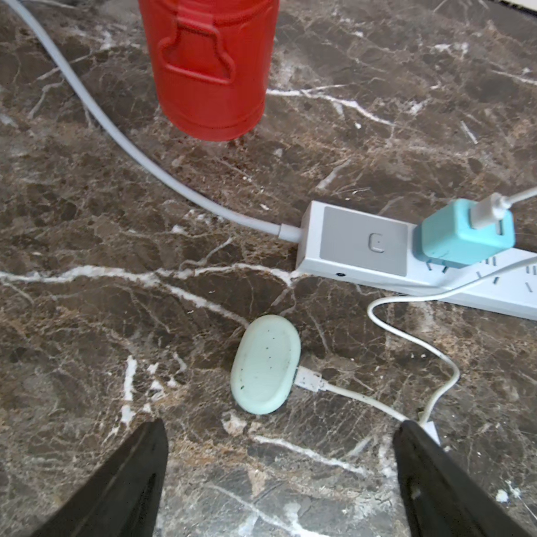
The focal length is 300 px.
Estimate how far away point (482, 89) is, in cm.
31.9
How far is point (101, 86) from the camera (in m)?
0.245
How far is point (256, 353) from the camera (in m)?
0.188
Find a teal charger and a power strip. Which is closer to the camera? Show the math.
Teal charger: at (449, 241), depth ≈ 18.5 cm
Power strip: at (353, 247), depth ≈ 21.2 cm
Comparison: 18.5 < 21.2
Closer: teal charger
